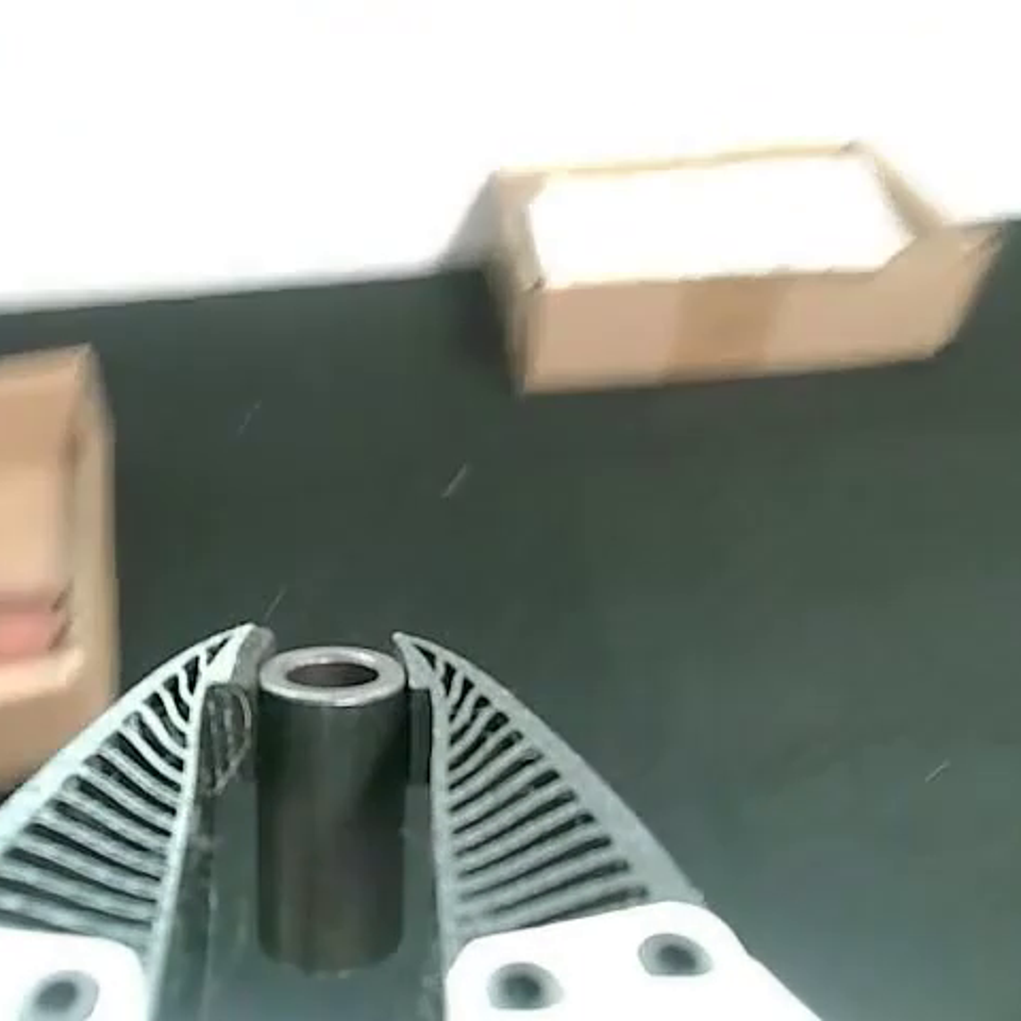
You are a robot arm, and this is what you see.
1. Does the width of the smooth grey metal sleeve at column 332, row 703 exceed 8 millimetres? Reply YES or NO.
YES
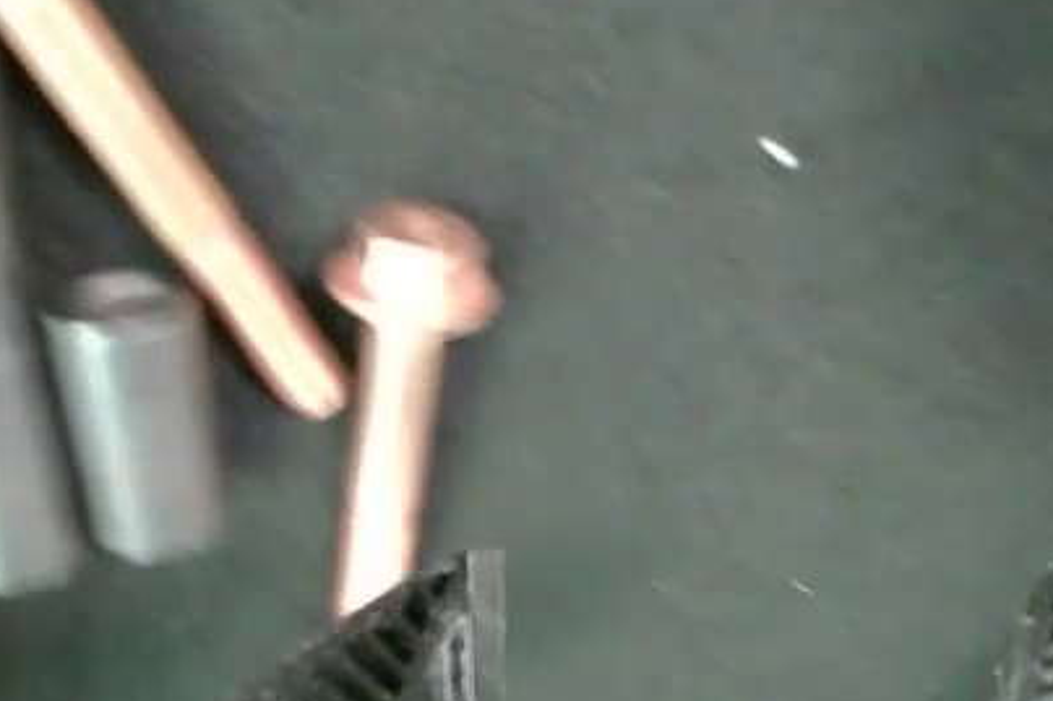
2. Does the width of the dark cylinder at column 126, row 332 exceed 9 millimetres? Reply YES or NO.
YES
